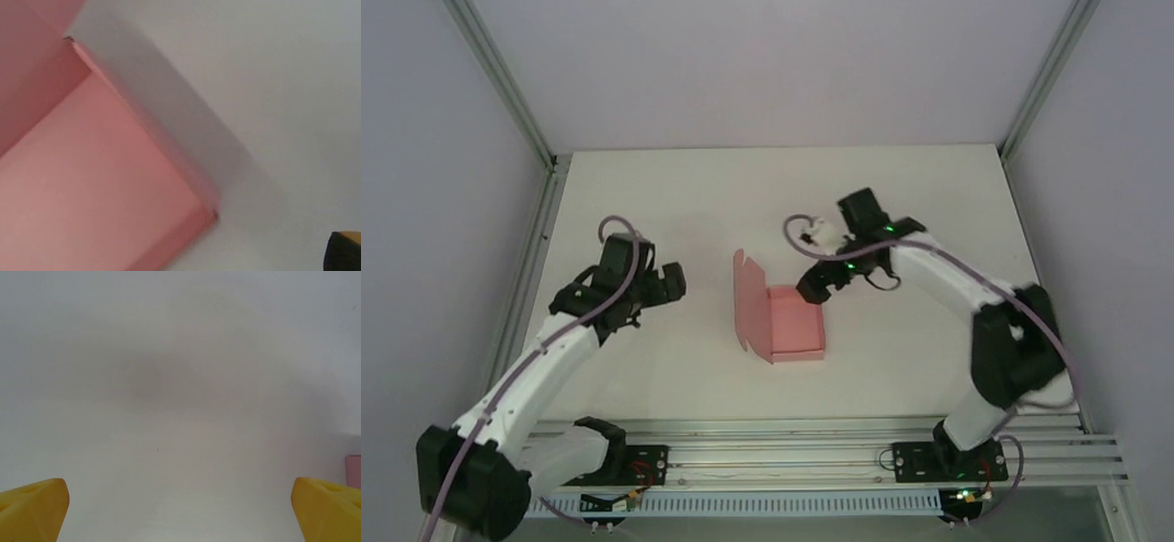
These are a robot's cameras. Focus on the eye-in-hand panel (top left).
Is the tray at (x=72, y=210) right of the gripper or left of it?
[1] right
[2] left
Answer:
[2]
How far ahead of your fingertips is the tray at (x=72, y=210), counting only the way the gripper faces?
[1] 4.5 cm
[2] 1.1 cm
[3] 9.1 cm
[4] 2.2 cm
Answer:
[3]
